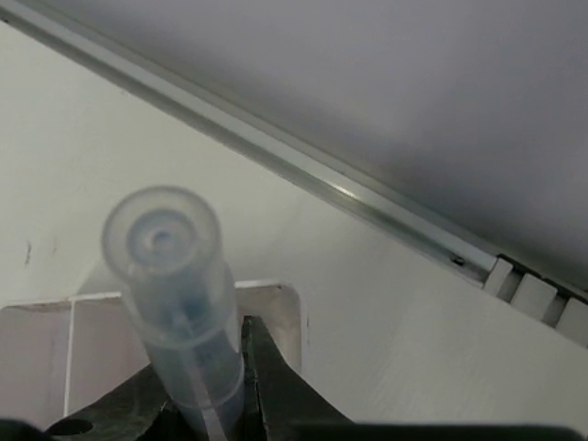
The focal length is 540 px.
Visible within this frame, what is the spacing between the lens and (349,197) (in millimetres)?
354

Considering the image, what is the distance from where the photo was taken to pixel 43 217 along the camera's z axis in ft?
1.071

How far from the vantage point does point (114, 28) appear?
38.7 cm

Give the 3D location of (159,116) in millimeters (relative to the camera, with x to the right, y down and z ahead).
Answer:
(-87, -67, 347)

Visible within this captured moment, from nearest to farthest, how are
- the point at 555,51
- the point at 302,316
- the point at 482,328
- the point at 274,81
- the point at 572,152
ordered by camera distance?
the point at 302,316
the point at 555,51
the point at 572,152
the point at 482,328
the point at 274,81

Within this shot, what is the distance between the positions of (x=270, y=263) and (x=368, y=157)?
0.101m

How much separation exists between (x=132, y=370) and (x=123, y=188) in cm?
12.1

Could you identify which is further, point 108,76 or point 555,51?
point 108,76

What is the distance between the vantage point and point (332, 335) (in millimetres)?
311

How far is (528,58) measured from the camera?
0.739ft

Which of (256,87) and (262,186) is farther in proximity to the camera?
(256,87)

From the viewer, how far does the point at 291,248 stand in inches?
12.78

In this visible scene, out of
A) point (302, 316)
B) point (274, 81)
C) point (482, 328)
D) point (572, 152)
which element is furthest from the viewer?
point (274, 81)

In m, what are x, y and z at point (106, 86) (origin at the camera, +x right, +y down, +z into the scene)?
(-0.123, -0.088, 0.352)

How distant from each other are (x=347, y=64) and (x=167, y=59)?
0.501 ft

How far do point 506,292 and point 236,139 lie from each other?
196 mm

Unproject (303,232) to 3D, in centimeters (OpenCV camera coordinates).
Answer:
(0.5, 0.7, 32.8)

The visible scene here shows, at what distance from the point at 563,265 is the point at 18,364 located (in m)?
0.323

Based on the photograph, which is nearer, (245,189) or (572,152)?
(572,152)

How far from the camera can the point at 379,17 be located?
0.247 m

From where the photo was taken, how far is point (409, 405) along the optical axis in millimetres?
301

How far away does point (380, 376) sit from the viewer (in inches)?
12.02

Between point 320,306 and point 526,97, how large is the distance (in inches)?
5.94
